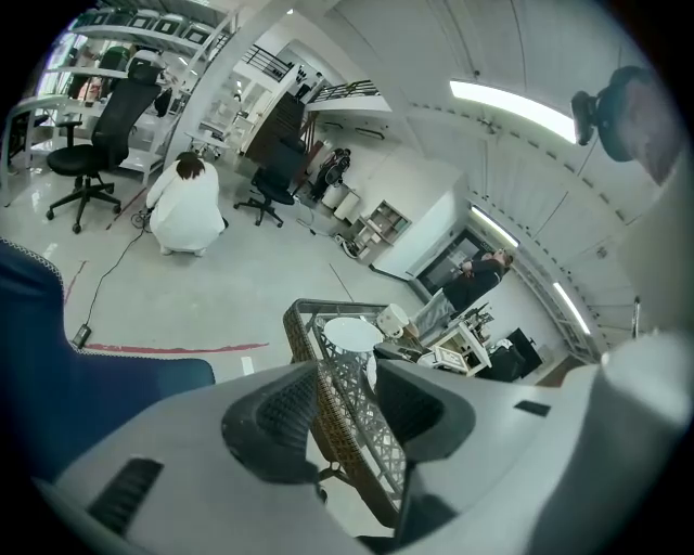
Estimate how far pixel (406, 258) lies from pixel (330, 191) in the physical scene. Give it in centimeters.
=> Approx. 267.3 centimeters
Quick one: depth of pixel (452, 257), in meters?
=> Approx. 4.424 meters
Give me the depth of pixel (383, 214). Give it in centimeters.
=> Approx. 345.3 centimeters
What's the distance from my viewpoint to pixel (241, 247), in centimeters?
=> Approx. 139.8 centimeters
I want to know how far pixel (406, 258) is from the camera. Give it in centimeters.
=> Approx. 385.2 centimeters
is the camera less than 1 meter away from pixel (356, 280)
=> No
